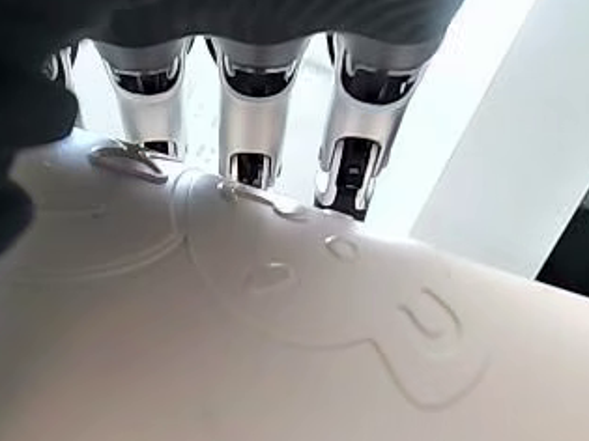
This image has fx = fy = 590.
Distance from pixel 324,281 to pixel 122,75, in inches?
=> Approximately 2.7in.
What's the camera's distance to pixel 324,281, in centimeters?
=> 9.1cm from the camera.
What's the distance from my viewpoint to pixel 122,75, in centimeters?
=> It's roughly 12.6cm from the lens.
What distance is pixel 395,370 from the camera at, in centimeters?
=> It's 8.5cm away.
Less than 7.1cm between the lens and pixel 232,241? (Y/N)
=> N
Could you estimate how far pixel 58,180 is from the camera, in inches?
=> I'd say 3.6in.
